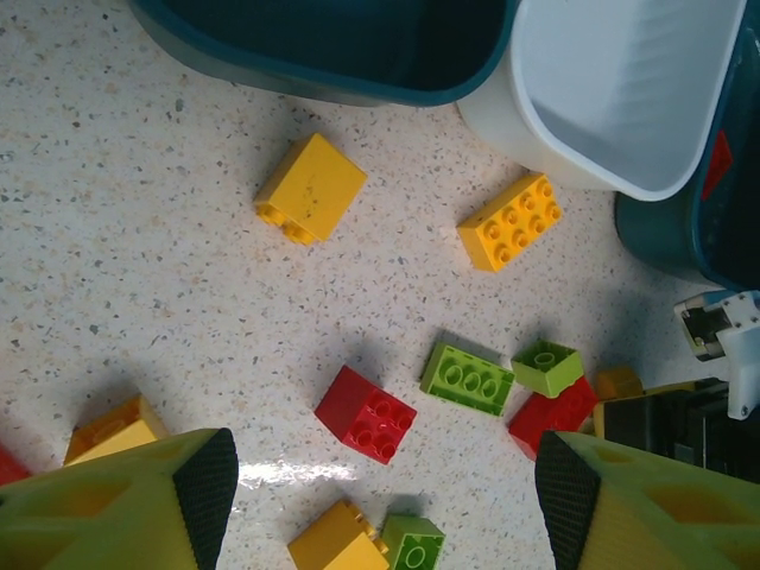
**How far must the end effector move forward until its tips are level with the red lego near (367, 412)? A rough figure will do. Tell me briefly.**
Around 10 centimeters forward.

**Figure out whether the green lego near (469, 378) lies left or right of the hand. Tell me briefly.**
My answer: right.

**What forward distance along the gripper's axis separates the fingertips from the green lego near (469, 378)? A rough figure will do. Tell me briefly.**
17 centimeters in the pointing direction.

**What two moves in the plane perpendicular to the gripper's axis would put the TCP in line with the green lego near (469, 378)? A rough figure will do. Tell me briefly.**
It's 5 centimeters right and 11 centimeters down.

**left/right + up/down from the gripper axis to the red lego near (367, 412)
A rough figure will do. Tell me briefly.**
Move 1 centimeter left and 9 centimeters down.

